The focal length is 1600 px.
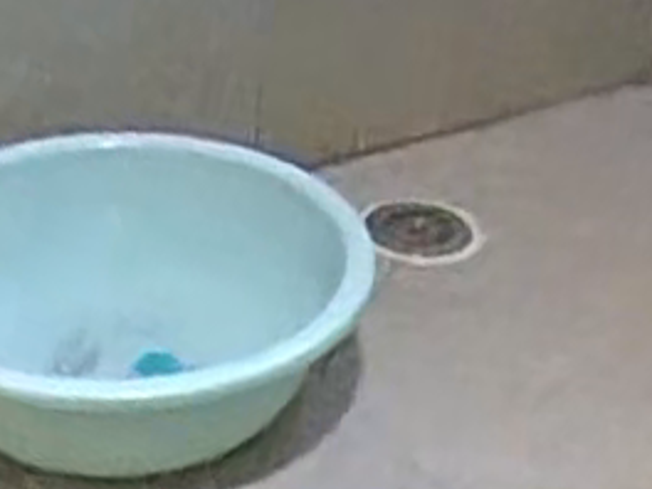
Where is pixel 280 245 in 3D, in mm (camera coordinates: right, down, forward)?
(-31, 1, 1096)

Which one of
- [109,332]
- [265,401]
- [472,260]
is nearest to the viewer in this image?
[265,401]

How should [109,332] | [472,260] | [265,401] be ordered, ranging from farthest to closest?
[472,260]
[109,332]
[265,401]

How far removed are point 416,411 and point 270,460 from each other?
11.3 centimetres

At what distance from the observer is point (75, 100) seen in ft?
4.516

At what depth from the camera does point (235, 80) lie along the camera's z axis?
1.306 metres

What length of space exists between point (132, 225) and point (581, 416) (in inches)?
13.26

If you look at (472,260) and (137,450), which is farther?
(472,260)

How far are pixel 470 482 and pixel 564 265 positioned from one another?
247 mm

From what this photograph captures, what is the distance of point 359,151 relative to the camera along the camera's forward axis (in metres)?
1.416

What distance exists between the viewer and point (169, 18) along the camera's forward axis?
1.228 m

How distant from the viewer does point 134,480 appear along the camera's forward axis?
1028 mm

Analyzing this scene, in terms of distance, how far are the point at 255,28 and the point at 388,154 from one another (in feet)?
0.769

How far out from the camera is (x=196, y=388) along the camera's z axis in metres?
0.957

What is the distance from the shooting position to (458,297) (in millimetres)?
1211

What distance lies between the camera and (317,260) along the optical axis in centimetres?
110.2

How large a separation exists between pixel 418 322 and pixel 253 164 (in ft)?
0.623

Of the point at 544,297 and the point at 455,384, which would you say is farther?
the point at 544,297

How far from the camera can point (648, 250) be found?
1.307 m

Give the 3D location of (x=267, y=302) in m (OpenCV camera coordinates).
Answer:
(-0.041, 0.041, 1.125)

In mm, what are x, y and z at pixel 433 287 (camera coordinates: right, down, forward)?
(84, 34, 1249)

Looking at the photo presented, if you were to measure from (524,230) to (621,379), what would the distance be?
0.157 meters
